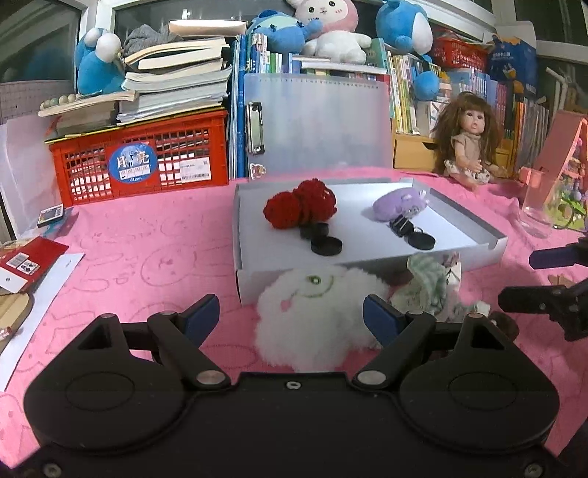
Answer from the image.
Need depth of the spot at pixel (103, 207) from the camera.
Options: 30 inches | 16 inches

16 inches

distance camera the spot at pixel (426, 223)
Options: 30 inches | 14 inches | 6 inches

14 inches

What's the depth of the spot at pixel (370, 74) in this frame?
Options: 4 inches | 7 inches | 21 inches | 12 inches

21 inches

